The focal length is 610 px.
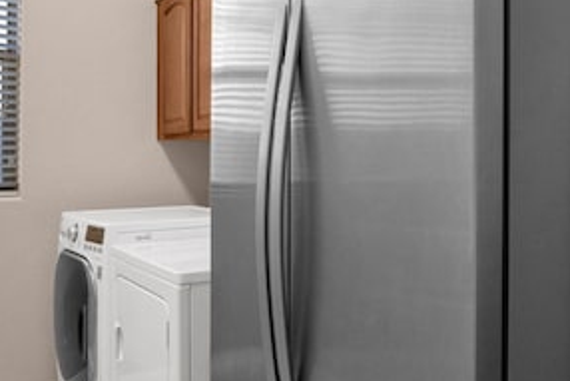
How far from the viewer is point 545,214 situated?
0.97 metres

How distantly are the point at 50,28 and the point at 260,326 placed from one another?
2.32 m

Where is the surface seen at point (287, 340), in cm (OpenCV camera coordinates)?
(1, 32, 130)

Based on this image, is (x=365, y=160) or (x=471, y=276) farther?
(x=365, y=160)

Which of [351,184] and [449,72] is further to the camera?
[351,184]

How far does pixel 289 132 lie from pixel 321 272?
11.9 inches

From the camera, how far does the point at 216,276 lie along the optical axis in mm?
1644

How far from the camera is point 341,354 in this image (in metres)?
1.17

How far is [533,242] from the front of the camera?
954mm

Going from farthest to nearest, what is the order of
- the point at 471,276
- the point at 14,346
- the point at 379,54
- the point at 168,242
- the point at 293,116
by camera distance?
1. the point at 14,346
2. the point at 168,242
3. the point at 293,116
4. the point at 379,54
5. the point at 471,276

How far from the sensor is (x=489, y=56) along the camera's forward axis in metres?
0.88

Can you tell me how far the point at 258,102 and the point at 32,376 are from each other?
2.38 m

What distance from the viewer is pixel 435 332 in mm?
962

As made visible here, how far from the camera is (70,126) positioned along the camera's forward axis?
322 cm

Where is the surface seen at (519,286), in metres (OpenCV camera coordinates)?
(0.38, 0.15, 0.94)

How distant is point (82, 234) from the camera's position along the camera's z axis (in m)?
2.72

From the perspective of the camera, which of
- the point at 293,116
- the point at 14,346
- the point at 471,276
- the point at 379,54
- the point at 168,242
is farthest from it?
the point at 14,346

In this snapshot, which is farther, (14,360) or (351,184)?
(14,360)

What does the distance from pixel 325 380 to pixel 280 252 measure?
27 centimetres

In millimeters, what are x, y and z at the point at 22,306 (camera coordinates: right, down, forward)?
(-1249, 560, 3160)

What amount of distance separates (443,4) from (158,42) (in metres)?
2.70

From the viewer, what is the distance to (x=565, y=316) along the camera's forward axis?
3.31 ft

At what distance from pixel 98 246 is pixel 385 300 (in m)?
1.73
